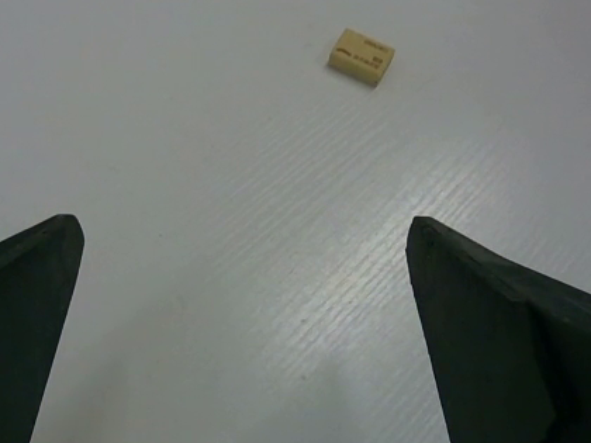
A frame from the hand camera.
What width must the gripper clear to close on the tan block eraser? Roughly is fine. 3 cm
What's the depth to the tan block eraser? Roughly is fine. 31 cm
